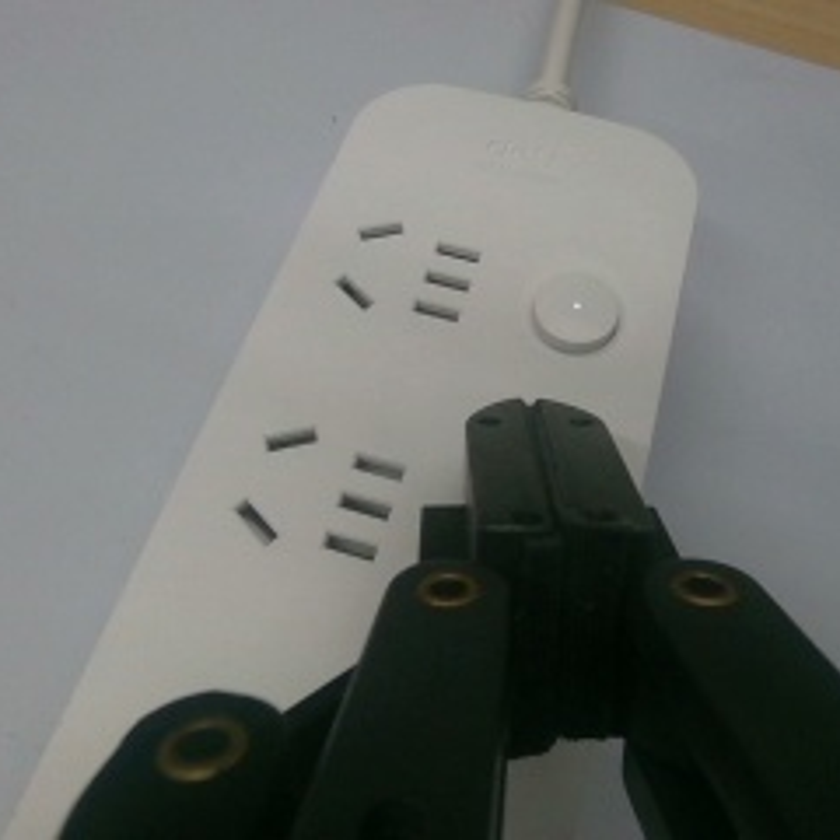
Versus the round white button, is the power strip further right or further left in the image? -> left
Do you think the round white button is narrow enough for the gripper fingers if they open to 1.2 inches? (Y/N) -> Y
